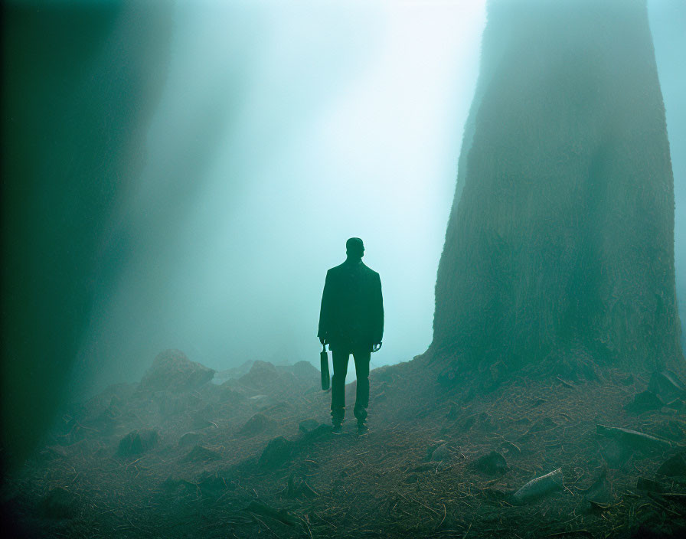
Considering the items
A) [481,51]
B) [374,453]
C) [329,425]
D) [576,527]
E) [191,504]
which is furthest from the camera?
[481,51]

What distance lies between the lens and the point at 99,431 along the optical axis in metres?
6.55

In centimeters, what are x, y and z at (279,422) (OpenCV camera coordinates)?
(-115, 274, 657)

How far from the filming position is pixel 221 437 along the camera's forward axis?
6.23 metres

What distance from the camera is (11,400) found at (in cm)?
472

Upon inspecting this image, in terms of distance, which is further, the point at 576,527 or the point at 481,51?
the point at 481,51

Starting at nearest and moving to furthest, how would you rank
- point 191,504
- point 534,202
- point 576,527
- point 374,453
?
point 576,527, point 191,504, point 374,453, point 534,202

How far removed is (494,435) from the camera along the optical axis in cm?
459

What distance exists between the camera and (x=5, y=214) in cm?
450

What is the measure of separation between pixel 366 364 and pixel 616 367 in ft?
12.9

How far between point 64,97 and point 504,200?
7.30m

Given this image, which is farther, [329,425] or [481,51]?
[481,51]

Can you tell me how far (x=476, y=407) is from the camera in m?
5.45

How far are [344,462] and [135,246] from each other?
8.65m

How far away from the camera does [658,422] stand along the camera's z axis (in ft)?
13.3

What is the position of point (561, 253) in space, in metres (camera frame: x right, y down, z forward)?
(3.75, -0.28, 6.29)

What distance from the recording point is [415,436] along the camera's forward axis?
4914 millimetres

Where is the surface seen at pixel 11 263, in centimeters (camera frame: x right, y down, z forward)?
(-416, -7, 461)

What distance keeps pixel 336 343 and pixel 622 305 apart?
467 cm

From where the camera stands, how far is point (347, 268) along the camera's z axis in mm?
4918

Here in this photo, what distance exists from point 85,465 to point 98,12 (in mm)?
6576

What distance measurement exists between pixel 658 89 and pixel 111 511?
1036 cm

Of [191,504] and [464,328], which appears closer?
[191,504]
